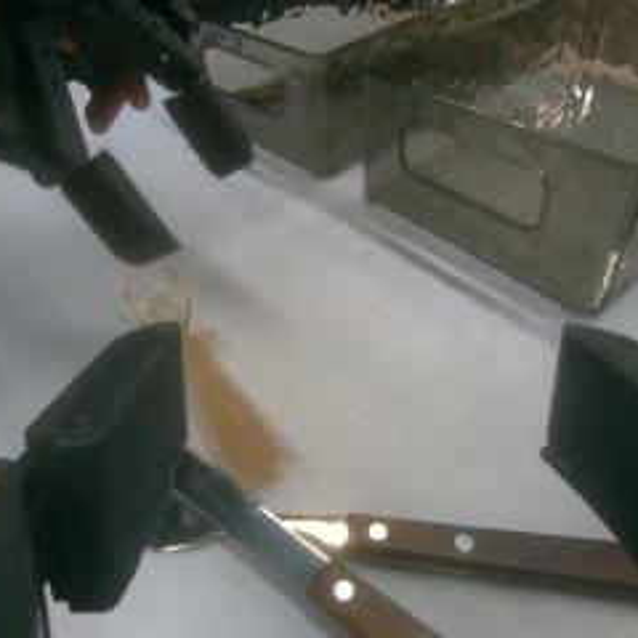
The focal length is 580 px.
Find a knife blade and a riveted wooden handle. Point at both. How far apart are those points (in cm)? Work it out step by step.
Knife blade: pixel (352, 604), depth ≈ 16.6 cm
Riveted wooden handle: pixel (243, 439), depth ≈ 20.8 cm
Difference across the image ≈ 5.3 cm
Depth difference = 20.8 - 16.6 = 4.2 cm
Distance = √(difference across the image² + depth difference²) = √(5.3² + 4.2²) = 6.8 cm
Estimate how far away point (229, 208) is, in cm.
34.5
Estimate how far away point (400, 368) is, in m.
0.246
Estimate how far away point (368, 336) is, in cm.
26.1
